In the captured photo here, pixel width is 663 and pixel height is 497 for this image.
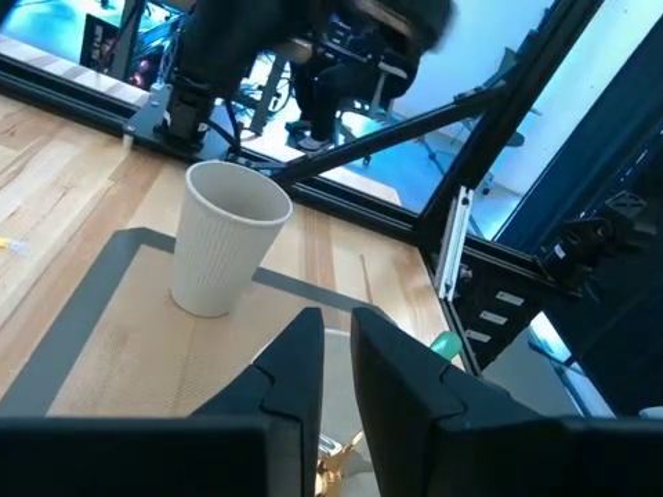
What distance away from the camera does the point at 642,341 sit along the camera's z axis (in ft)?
5.747

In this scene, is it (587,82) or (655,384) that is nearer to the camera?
(655,384)

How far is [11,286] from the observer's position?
31.5 centimetres

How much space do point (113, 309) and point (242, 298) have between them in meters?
0.117

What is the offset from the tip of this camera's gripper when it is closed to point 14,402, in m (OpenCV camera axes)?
(-0.192, 0.072, 0.142)

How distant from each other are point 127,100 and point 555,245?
2.269 feet

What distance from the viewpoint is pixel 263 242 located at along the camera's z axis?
0.342 metres

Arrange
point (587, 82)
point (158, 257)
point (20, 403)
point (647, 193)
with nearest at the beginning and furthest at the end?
point (20, 403), point (158, 257), point (647, 193), point (587, 82)

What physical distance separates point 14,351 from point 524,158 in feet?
10.863

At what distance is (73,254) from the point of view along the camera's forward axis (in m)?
0.368

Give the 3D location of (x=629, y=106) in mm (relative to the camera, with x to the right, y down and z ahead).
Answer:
(1434, -685, 2260)

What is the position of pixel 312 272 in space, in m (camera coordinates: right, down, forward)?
(-0.022, 0.027, 0.501)

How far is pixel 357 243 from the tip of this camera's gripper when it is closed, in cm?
49.2

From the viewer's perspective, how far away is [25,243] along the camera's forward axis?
13.94 inches

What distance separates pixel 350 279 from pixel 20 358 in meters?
0.337

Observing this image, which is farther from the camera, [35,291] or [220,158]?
[220,158]

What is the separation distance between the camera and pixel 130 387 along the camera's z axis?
29.3 centimetres

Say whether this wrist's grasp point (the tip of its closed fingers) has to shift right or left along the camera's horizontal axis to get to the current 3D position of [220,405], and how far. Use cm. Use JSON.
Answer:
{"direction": "left", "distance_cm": 1.7}

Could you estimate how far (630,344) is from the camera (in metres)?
1.786

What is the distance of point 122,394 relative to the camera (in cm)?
28.6

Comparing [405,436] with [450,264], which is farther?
[450,264]

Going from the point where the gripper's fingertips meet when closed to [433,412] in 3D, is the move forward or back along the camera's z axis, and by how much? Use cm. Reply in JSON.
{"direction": "back", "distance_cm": 4.9}

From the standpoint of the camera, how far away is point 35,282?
0.327m

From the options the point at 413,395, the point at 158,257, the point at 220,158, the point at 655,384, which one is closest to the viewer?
the point at 413,395

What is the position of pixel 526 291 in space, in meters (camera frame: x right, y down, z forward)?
(0.305, 0.068, 0.723)

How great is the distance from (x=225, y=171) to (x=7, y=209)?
0.203 m

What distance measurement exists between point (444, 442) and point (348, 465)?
26.9 centimetres
